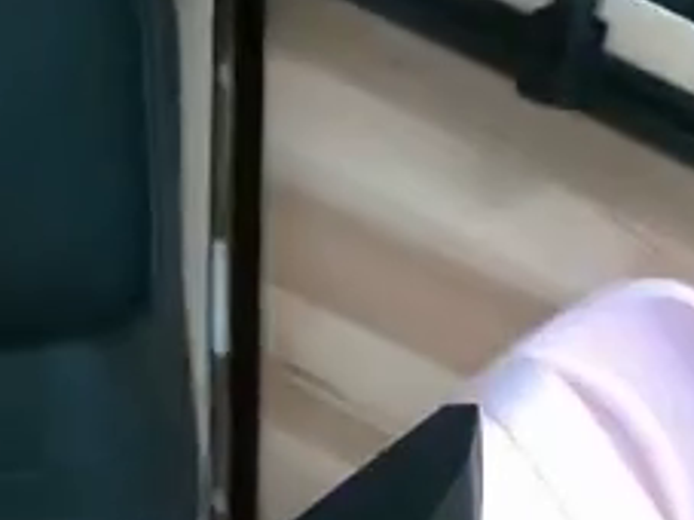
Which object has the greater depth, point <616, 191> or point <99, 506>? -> point <616, 191>
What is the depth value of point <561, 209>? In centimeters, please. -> 33.1
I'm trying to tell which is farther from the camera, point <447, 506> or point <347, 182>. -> point <347, 182>
